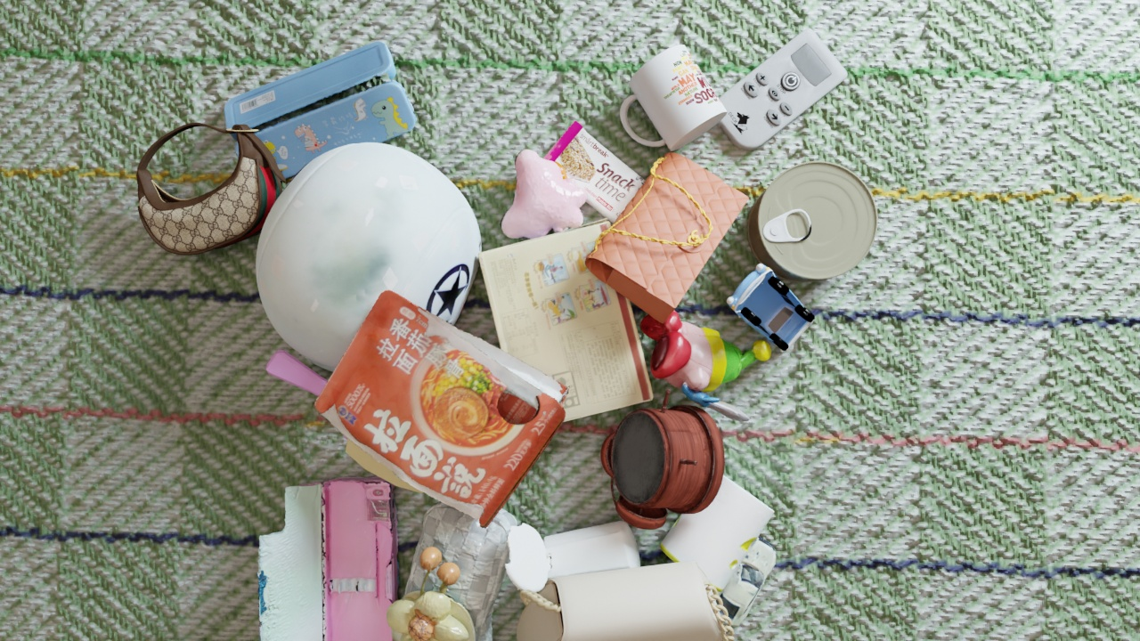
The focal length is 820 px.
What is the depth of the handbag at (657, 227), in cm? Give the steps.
Opposite edges: (707, 170), (621, 295)
Physical size across the line of sight ≈ 16.5 cm
Size in pixels = √((707 − 621)² + (295 − 170)²) = 152 px
Distance from the camera = focal length × physical size ÷ size in pixels = 820 × 16.5 ÷ 152 = 89.0 cm
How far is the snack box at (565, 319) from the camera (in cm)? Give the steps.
Opposite edges: (542, 236), (587, 417)
Physical size across the line of sight ≈ 21.0 cm
Size in pixels = √((587 − 542)² + (417 − 236)²) = 187 px
Distance from the camera = focal length × physical size ÷ size in pixels = 820 × 21.0 ÷ 187 = 92.1 cm
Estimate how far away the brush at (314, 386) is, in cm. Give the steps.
Opposite edges: (276, 351), (411, 490)
Physical size across the line of sight ≈ 21.1 cm
Size in pixels = √((411 − 276)² + (490 − 351)²) = 194 px
Distance from the camera = focal length × physical size ÷ size in pixels = 820 × 21.1 ÷ 194 = 89.2 cm
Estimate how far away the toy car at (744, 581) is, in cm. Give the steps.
Opposite edges: (770, 544), (729, 615)
Physical size across the line of sight ≈ 9.3 cm
Size in pixels = √((770 − 729)² + (615 − 544)²) = 82 px
Distance from the camera = focal length × physical size ÷ size in pixels = 820 × 9.3 ÷ 82 = 93.0 cm
